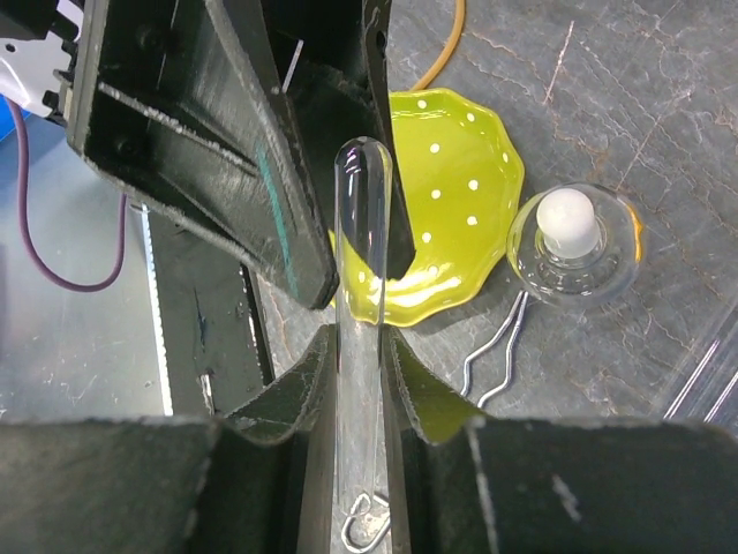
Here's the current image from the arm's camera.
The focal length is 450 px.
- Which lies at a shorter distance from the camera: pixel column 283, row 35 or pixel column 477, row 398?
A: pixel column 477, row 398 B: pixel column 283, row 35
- B: pixel column 283, row 35
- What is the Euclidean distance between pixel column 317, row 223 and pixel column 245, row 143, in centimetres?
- 2.8 cm
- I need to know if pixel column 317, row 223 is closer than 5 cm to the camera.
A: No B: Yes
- A: No
